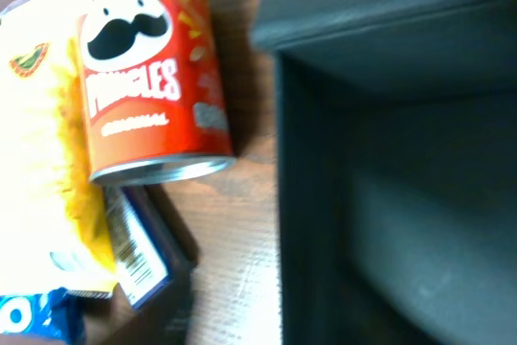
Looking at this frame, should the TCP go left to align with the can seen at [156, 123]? yes
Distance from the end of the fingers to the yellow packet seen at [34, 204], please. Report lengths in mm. From the end effector fingertips to the yellow packet seen at [34, 204] it is 138 mm.
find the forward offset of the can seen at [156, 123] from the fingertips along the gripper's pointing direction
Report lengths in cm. To be level with the can seen at [156, 123], the gripper must still advance 5 cm.
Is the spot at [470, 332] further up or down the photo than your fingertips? The spot at [470, 332] is further down in the photo.
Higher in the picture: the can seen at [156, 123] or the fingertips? The can seen at [156, 123] is higher in the picture.
